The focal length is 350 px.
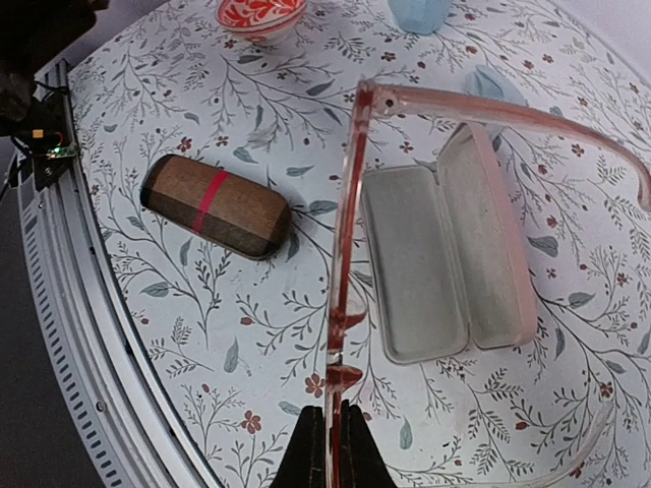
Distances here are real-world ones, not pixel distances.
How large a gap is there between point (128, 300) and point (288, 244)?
170 mm

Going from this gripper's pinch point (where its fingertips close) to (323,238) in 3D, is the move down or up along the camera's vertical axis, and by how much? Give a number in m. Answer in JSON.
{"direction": "up", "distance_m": 0.055}

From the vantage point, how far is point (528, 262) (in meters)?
0.27

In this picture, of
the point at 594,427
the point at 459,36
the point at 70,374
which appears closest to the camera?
the point at 594,427

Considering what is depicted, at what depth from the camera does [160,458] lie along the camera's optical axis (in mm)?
249

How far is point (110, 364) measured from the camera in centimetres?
28.1

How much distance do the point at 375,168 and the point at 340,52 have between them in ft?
0.54

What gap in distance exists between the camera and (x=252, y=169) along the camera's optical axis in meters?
0.33

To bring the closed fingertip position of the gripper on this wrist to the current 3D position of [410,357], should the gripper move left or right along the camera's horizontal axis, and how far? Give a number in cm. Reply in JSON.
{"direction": "right", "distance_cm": 6.4}

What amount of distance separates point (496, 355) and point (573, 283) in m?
0.10

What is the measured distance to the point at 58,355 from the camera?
28.6cm

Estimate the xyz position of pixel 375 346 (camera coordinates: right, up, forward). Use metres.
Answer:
(0.039, -0.082, 0.264)

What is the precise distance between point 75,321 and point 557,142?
0.55 m

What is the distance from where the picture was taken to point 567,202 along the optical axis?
28.0cm

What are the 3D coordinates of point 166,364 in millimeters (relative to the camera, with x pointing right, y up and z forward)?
(-144, -110, 276)

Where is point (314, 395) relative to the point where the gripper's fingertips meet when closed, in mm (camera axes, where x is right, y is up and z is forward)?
(-11, -70, 163)

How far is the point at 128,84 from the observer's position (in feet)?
1.31

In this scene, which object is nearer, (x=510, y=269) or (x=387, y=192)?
(x=510, y=269)

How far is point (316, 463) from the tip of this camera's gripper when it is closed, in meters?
0.03

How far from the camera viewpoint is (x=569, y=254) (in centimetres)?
26.5

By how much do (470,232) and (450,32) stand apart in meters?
0.28

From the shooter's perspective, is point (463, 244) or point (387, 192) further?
point (387, 192)

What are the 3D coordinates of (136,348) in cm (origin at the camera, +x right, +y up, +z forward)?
(-17.9, -10.0, 28.3)

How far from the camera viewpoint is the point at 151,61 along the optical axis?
0.41 metres

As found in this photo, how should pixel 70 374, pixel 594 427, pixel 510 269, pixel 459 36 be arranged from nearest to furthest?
pixel 510 269, pixel 594 427, pixel 70 374, pixel 459 36

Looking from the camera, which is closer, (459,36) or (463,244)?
(463,244)

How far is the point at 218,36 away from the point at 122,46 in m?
0.19
